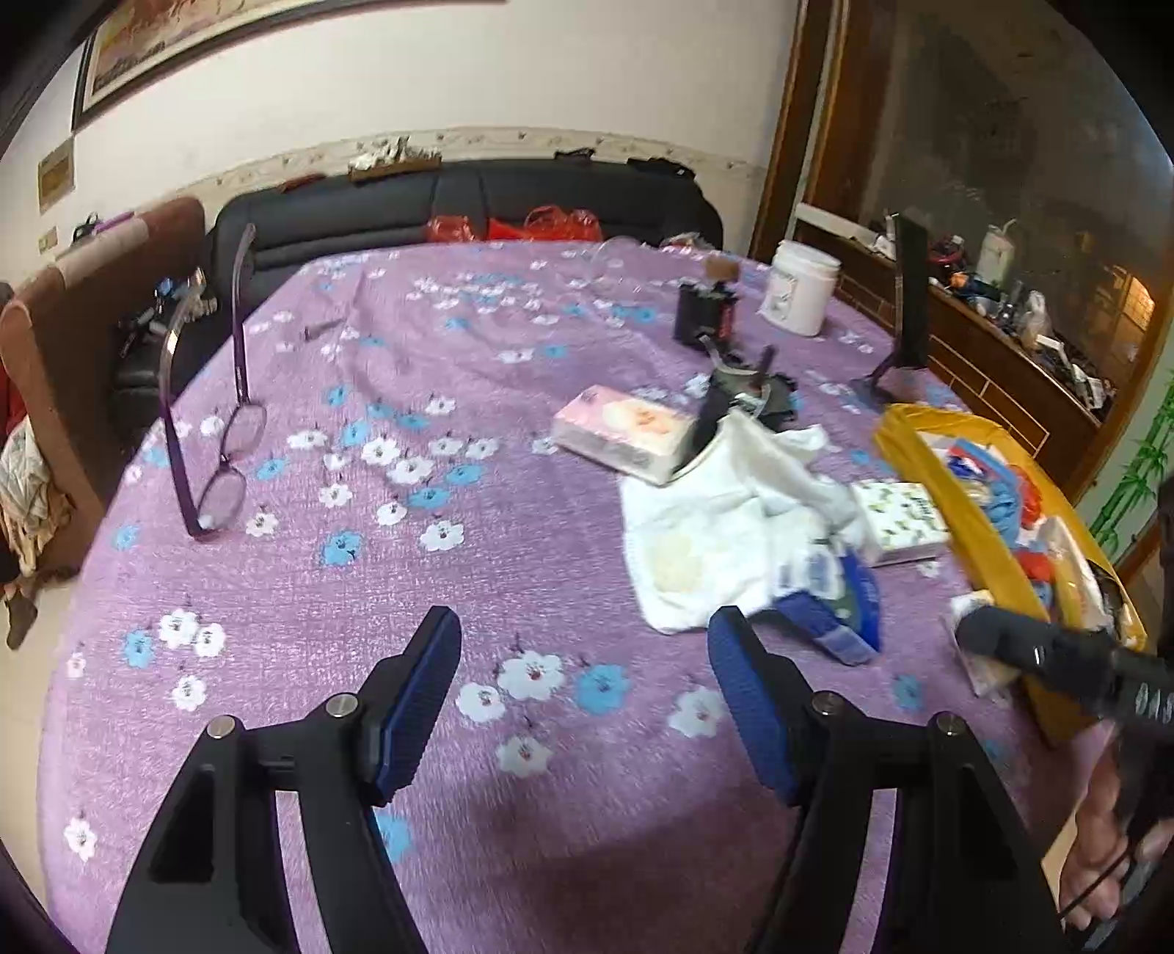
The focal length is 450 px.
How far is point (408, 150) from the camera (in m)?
1.073
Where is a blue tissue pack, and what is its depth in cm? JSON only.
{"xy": [830, 617], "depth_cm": 16.9}
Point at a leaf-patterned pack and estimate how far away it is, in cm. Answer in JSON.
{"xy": [903, 518], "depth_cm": 23.6}
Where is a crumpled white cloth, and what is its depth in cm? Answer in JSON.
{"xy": [734, 514], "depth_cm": 22.4}
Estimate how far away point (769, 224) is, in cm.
144.7
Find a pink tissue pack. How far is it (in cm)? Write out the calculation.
Location: (624, 430)
Opposite edges: (561, 409), (675, 451)
Span in pixels = √((675 - 561)² + (451 - 409)²) = 121 px
True span ≈ 7.4 cm
Distance = focal length × true span / span in pixels = 450 × 7.4 / 121 = 27.5 cm
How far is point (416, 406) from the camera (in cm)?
29.5
